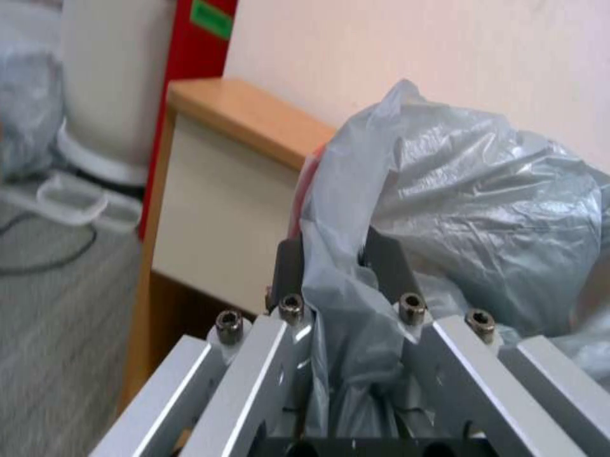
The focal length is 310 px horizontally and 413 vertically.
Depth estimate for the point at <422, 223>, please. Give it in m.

0.133 m

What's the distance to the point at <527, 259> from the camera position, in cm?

13.2 cm

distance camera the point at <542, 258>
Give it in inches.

5.2 in

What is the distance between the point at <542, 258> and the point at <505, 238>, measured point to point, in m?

0.019 m

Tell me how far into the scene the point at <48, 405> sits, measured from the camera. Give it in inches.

19.1 in

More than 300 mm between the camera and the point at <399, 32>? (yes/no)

yes

